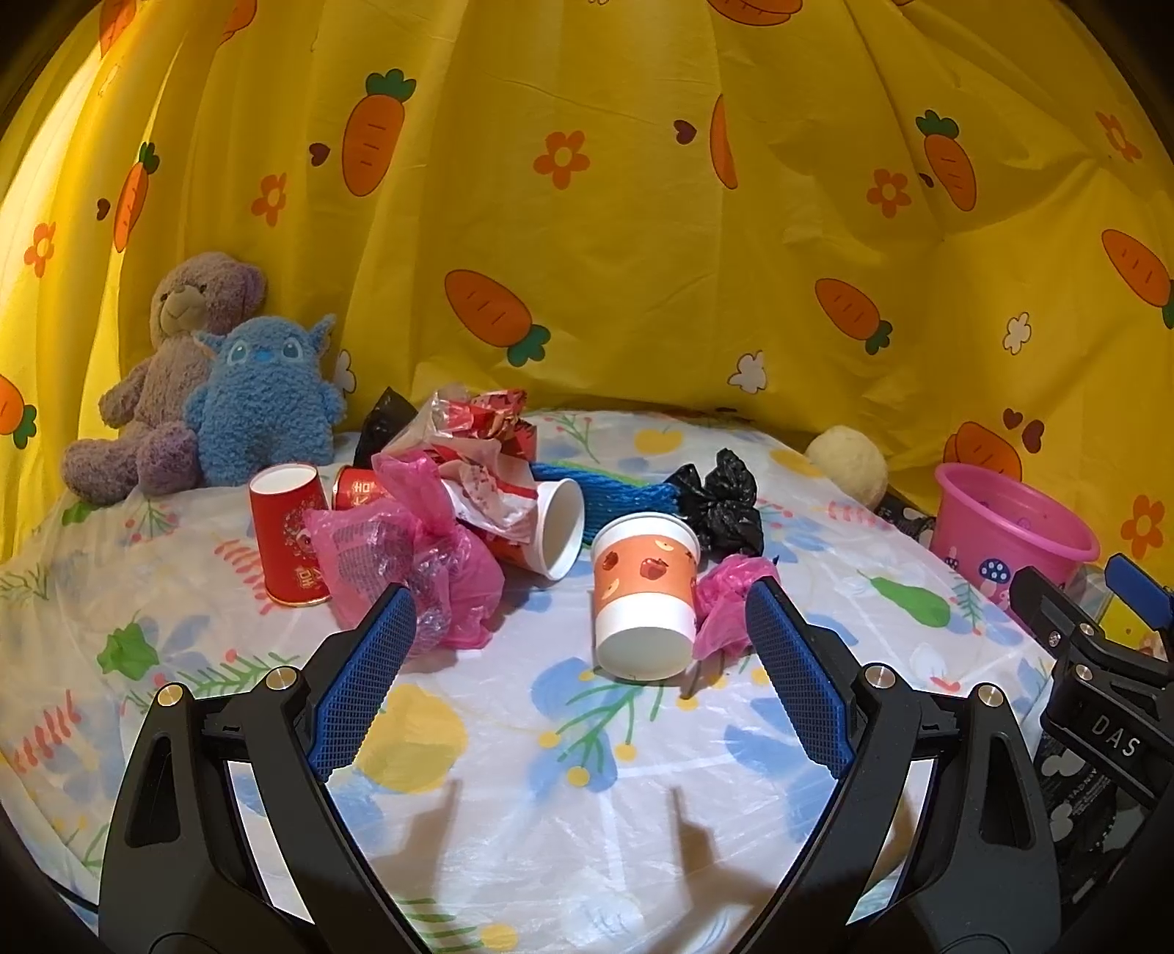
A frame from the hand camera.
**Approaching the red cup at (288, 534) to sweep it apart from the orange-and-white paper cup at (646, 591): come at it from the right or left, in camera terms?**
Right

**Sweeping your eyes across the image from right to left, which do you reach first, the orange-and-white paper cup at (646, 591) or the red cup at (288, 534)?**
The orange-and-white paper cup

